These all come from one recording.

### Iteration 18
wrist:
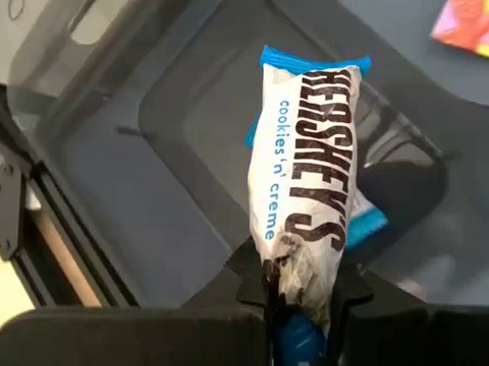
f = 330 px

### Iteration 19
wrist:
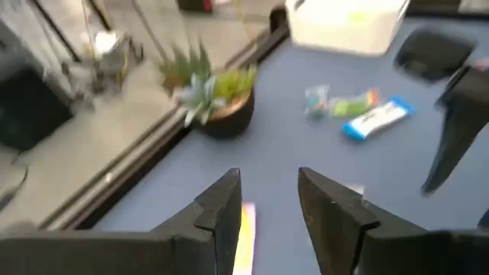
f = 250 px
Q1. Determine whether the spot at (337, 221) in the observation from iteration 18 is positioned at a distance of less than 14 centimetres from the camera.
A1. Yes.

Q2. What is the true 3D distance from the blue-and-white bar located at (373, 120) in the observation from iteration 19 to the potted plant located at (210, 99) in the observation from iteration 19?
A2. 20.3 centimetres.

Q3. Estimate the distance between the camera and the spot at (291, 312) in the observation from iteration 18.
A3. 7.2 centimetres.

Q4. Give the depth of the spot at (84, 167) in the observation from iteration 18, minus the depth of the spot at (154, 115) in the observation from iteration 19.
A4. -162.0 centimetres.

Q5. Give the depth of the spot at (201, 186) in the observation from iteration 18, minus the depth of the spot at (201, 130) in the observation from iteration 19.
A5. -11.1 centimetres.

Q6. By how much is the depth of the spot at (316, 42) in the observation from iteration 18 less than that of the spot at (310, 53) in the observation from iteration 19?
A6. 28.3 centimetres.

